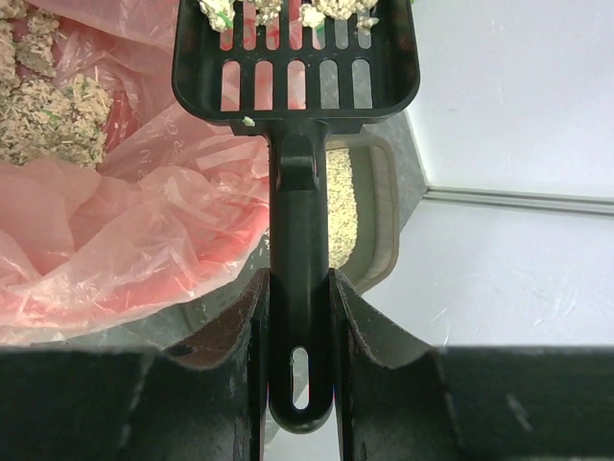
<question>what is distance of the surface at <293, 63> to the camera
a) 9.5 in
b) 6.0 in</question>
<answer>b)</answer>
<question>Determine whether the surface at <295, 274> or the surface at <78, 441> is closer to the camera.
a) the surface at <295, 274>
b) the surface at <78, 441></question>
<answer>b)</answer>
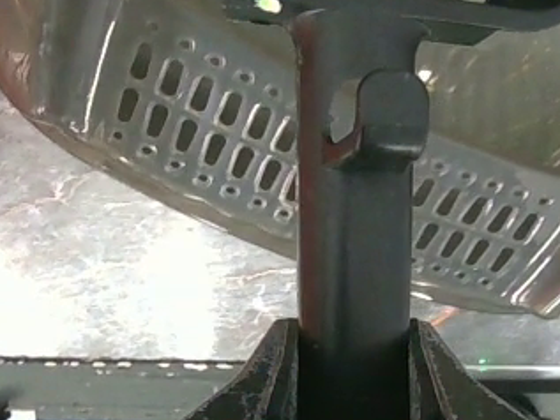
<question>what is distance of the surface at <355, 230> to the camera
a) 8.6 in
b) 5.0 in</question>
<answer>b)</answer>
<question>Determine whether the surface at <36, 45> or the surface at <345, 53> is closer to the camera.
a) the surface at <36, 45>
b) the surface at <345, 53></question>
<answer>b)</answer>
